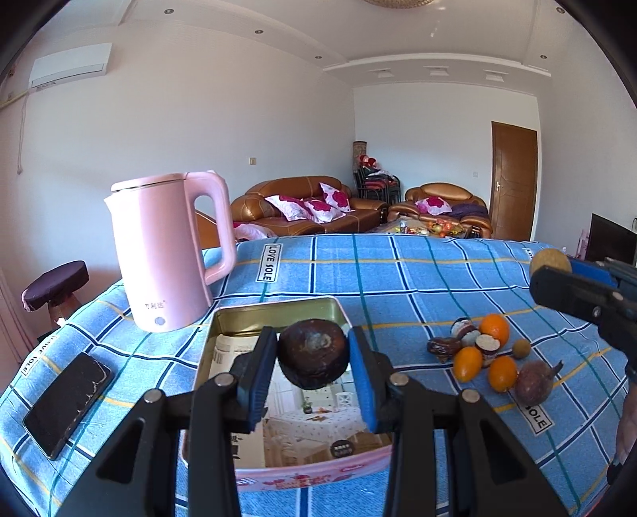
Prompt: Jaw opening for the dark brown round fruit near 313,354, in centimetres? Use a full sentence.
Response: The real-world width of the dark brown round fruit near 313,354 is close to 3.4 centimetres.

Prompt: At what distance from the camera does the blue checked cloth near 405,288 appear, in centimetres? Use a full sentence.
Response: Measured from the camera, the blue checked cloth near 405,288 is 37.6 centimetres away.

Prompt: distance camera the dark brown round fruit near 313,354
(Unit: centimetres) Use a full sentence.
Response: The camera sees the dark brown round fruit near 313,354 at a depth of 10.8 centimetres.

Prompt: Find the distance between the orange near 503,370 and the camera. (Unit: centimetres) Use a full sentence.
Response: The orange near 503,370 sits 17.4 centimetres from the camera.

